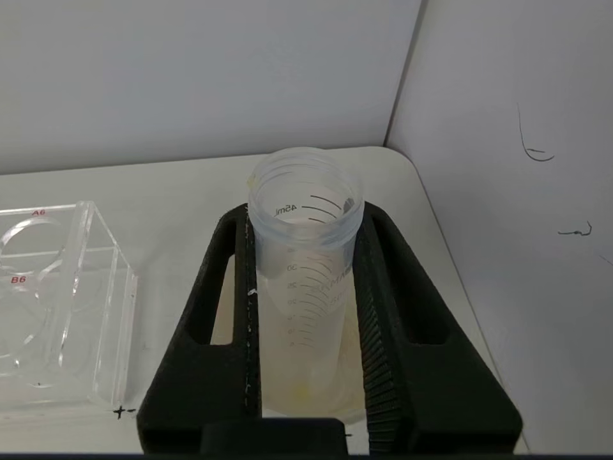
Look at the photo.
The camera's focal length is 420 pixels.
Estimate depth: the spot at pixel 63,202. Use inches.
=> About 10.8 in.
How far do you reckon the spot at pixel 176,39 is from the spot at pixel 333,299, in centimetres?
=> About 20.6 cm.
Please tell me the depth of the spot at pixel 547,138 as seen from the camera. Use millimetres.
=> About 174 mm.
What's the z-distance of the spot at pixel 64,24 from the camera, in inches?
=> About 9.1 in.
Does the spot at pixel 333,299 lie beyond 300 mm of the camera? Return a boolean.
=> False
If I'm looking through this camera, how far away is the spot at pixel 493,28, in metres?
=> About 0.200 m.
